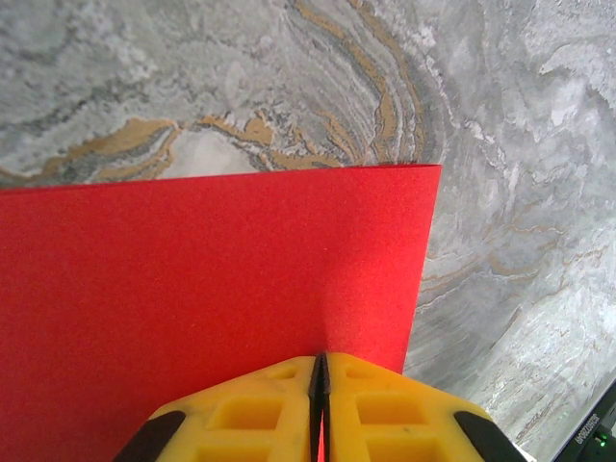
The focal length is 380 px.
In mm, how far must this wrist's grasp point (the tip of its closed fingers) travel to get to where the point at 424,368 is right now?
52

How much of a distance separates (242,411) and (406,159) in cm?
6.5

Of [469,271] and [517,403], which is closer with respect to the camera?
[469,271]

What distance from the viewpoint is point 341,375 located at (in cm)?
7.5

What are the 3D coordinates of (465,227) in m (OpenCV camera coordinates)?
(0.047, -0.001, 0.116)

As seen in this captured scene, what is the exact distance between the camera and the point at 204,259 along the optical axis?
2.60 inches

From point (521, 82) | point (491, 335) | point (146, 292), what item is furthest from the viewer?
point (491, 335)

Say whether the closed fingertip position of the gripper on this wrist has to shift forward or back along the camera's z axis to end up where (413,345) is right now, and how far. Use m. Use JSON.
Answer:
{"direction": "forward", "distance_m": 0.026}

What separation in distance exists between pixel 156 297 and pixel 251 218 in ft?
0.069

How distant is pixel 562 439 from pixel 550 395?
122mm

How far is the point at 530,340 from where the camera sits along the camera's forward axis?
0.618 ft

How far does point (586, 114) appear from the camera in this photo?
0.145 metres

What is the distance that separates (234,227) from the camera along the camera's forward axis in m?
0.067

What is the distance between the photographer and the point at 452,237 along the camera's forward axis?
0.113 metres

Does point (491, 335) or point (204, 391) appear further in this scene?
point (491, 335)

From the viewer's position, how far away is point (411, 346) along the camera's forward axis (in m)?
0.118

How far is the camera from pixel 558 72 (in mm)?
122

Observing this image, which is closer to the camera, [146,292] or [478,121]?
[146,292]

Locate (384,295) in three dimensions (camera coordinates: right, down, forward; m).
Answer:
(0.019, 0.017, 0.100)

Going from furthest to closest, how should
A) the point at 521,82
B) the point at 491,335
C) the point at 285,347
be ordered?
1. the point at 491,335
2. the point at 521,82
3. the point at 285,347

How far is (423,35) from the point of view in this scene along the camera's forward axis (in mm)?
81

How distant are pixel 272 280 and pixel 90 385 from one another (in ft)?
0.117

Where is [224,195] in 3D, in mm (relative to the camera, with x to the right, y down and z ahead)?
(-15, -6, 64)

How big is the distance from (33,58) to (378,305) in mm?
85

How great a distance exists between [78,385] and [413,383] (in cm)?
5.8

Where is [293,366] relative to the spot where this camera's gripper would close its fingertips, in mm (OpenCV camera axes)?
(-5, -6, -13)

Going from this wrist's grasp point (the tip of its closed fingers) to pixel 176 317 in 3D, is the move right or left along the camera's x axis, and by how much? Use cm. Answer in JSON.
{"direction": "left", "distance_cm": 2.5}
